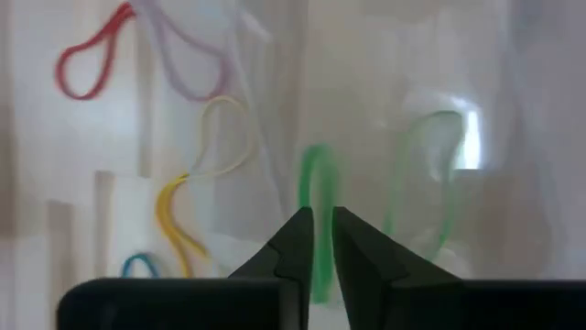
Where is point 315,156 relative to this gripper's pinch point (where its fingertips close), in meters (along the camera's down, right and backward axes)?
(-0.024, 0.000, -0.041)

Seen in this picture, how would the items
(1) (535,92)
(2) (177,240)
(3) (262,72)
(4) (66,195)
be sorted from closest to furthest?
(1) (535,92) < (3) (262,72) < (2) (177,240) < (4) (66,195)

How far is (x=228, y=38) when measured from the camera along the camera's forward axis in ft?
0.520

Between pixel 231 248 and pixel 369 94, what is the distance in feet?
0.365

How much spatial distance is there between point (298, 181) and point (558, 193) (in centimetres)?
11.3

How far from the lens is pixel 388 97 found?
13.8cm

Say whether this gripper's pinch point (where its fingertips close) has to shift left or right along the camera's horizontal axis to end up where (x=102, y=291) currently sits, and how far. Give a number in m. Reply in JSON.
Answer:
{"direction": "left", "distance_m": 0.034}

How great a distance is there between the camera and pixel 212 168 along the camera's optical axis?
16.8 cm

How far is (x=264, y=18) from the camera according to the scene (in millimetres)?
152

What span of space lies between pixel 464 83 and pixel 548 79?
3.1 centimetres

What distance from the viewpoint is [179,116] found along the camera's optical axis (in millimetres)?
171

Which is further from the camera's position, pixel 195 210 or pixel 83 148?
pixel 83 148

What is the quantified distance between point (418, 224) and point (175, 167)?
0.446 ft

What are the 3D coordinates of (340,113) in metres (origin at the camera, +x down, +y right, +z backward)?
(-0.027, 0.022, -0.145)

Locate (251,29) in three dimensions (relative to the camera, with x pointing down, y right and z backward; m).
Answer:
(-0.072, -0.022, -0.154)

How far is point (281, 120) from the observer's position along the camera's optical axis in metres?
0.154

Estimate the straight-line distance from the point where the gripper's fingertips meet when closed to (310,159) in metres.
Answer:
0.048

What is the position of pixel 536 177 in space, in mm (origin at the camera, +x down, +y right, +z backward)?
(4, 102, -125)

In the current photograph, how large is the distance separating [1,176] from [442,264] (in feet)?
0.981

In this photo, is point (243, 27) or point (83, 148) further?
point (83, 148)

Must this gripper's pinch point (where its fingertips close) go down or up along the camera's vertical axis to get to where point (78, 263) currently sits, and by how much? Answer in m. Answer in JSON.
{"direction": "down", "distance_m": 0.048}

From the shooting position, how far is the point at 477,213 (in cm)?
13.2

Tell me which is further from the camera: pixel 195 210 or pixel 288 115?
pixel 195 210

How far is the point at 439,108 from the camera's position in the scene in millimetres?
132

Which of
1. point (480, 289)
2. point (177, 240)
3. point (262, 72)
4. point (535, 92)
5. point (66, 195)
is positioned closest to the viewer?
point (480, 289)

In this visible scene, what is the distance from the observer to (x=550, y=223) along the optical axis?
12.5 cm

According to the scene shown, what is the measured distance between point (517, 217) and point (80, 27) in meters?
0.263
